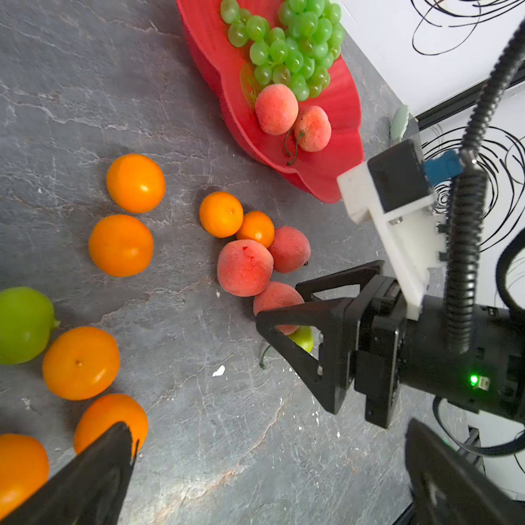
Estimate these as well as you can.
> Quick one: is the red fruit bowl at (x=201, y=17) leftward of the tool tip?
Yep.
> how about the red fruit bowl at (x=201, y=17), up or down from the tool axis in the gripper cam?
Up.
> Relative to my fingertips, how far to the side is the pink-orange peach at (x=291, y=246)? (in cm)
1.9 cm right.
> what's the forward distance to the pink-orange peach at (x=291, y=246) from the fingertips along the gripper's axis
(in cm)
16.9 cm.
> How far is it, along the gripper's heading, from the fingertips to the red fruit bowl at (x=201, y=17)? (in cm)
24.8 cm.
